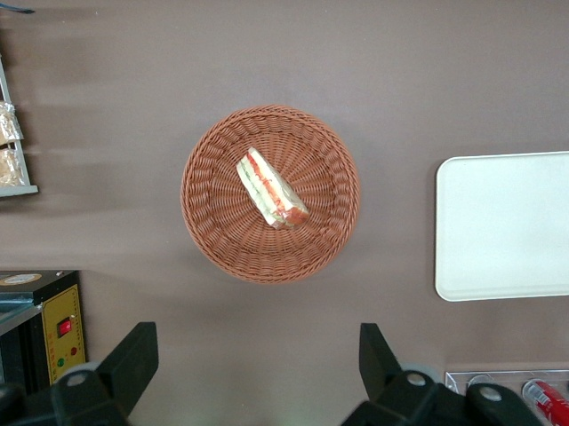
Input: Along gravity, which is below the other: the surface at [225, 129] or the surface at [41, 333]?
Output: The surface at [225, 129]
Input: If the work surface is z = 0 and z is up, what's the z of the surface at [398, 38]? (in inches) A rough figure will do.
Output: Approximately 0in
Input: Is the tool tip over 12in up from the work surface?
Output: Yes
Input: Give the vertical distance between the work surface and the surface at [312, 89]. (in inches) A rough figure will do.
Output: Approximately 0in
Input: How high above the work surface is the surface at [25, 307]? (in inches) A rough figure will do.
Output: Approximately 5in
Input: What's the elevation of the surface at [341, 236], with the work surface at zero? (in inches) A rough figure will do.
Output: Approximately 2in
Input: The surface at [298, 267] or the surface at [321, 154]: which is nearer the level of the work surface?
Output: The surface at [321, 154]
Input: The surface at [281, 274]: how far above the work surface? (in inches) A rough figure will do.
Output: Approximately 2in
